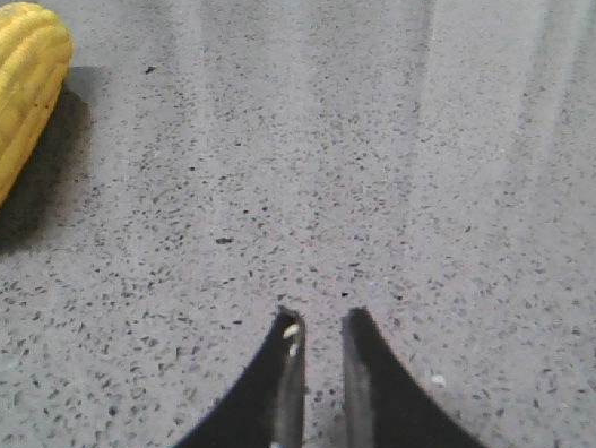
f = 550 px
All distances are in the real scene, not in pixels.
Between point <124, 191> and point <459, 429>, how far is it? 18.1 centimetres
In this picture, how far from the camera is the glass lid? not found
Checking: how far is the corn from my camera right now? 20.2 centimetres
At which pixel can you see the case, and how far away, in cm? not found
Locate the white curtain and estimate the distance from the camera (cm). white curtain not visible
